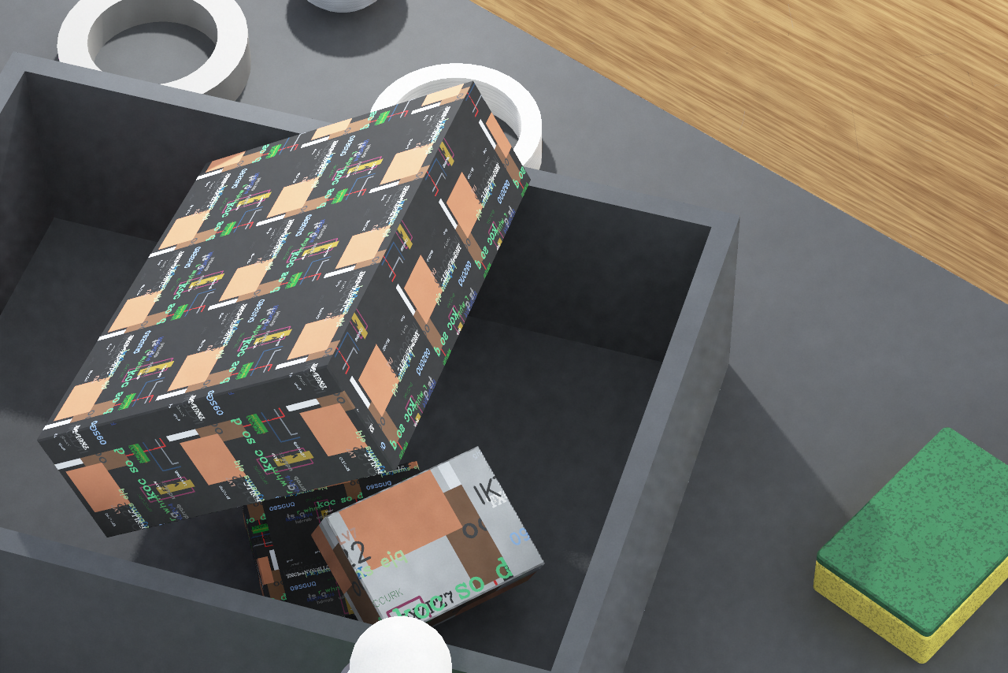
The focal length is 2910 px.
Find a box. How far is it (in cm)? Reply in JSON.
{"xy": [290, 316], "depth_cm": 133.5}
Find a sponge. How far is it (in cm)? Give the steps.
Location: (923, 547)
Opposite edges: (876, 494), (986, 599)
Size in the image = sqrt((986 - 876)^2 + (599 - 494)^2) = 152 px
Actual size ≈ 7.6 cm
Distance from the camera = focal length * actual size / size in the image = 2910 * 7.6 / 152 = 145.5 cm
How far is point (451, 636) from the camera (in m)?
1.451
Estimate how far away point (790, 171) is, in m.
2.218
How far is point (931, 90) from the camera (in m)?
2.050
